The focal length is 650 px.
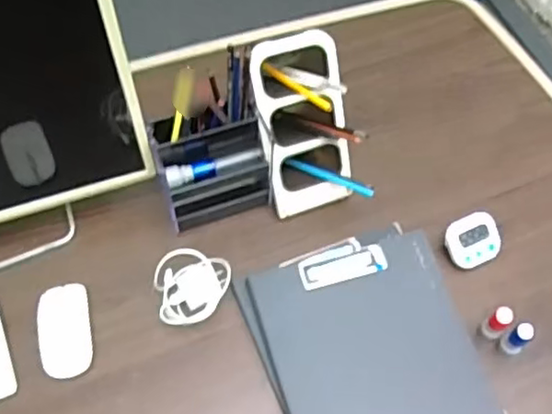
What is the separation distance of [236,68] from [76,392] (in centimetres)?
41.6

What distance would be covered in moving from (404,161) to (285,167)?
211mm

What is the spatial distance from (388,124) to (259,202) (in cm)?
23.5

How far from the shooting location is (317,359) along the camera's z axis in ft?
2.471

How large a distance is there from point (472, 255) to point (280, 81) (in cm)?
32.8

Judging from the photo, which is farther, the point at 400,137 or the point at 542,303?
the point at 400,137

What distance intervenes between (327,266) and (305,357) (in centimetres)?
12.1

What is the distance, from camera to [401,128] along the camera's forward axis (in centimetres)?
95.7

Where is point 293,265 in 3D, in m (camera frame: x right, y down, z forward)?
(0.023, 0.073, 0.811)

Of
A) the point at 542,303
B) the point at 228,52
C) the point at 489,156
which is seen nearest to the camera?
the point at 228,52

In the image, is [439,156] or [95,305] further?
[439,156]

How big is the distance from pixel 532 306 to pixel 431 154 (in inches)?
10.25

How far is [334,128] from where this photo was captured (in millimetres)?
796

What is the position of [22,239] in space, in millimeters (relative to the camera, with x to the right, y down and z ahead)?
(-327, 42, 835)

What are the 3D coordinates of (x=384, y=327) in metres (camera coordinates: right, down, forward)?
(0.129, 0.144, 0.769)

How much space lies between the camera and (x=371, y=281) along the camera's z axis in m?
0.801

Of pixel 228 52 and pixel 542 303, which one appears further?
pixel 542 303

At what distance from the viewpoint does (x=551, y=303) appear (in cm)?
81.5

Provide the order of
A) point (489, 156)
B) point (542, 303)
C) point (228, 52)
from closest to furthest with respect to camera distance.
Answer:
point (228, 52) < point (542, 303) < point (489, 156)

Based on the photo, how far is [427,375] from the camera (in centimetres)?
73.9

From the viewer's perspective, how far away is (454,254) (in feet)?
2.708

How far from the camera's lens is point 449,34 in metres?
1.053

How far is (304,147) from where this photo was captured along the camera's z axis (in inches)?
31.96
